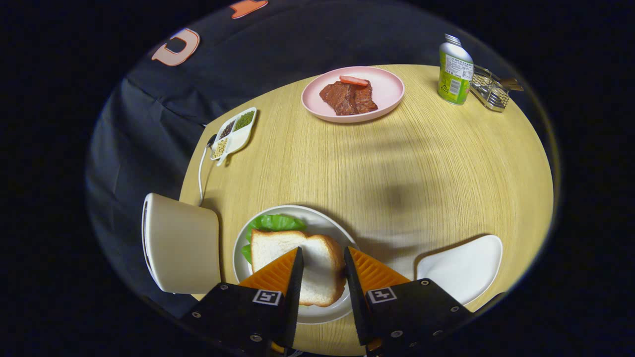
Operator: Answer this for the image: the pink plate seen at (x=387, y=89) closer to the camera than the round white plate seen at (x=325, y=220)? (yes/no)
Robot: no
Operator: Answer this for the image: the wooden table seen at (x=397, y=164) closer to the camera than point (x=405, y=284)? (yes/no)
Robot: no
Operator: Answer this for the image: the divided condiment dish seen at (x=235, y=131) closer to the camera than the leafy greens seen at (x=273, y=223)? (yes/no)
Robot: no
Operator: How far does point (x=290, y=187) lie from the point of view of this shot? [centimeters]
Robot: 25.6 cm.
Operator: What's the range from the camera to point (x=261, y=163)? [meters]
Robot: Approximately 0.303 m.
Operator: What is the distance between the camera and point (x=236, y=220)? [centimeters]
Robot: It's roughly 27.1 cm from the lens.
